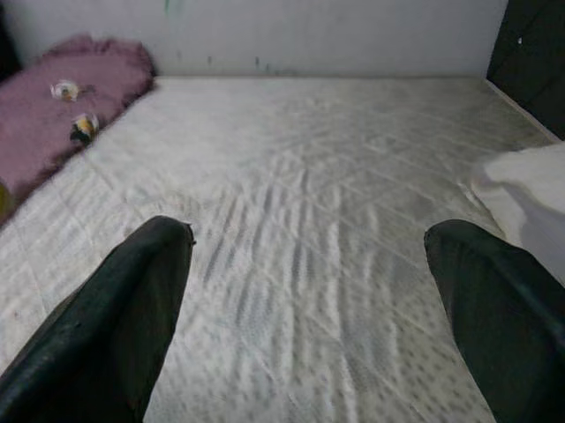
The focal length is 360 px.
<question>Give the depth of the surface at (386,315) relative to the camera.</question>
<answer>49.4 cm</answer>
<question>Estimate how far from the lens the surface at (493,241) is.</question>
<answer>8.0 cm</answer>
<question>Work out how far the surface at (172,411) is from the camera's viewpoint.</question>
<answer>40.1 cm</answer>
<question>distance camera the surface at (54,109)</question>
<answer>107.2 cm</answer>
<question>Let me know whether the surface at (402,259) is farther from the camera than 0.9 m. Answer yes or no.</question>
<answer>no</answer>
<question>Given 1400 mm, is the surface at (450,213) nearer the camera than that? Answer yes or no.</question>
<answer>yes</answer>
